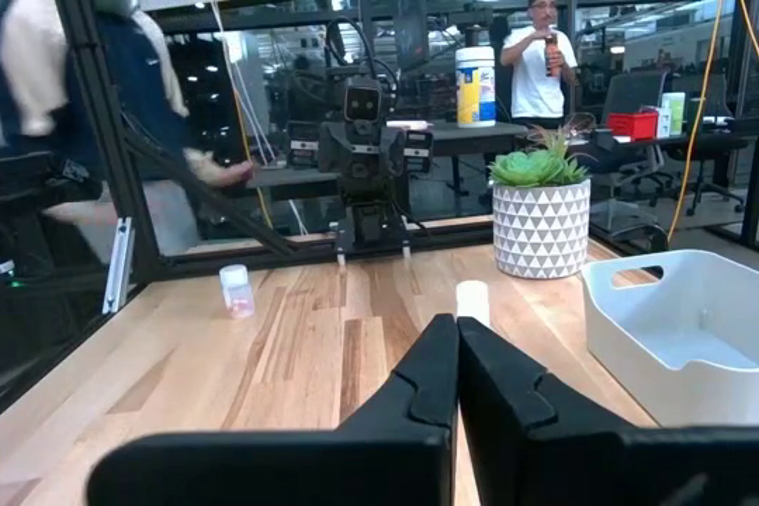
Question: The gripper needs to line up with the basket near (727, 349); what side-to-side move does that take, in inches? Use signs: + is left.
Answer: -11.1

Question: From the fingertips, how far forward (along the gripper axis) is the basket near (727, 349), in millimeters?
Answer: 272

